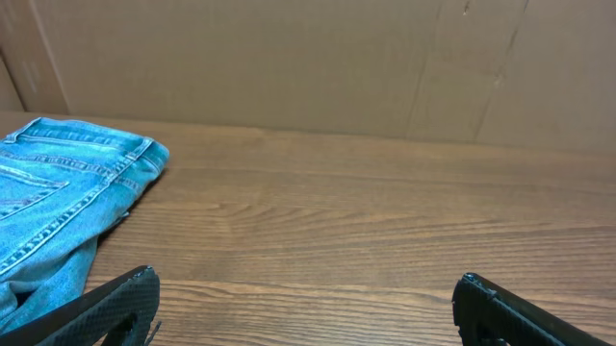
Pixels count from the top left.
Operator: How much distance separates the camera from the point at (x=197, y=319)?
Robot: 0.259 m
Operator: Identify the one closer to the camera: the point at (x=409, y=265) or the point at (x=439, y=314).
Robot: the point at (x=439, y=314)
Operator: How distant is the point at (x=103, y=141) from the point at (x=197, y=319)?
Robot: 0.291 m
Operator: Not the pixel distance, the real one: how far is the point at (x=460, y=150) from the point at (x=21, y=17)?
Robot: 0.795 m
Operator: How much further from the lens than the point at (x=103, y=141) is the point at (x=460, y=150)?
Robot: 0.187 m
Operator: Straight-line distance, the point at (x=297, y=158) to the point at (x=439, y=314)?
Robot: 0.315 m
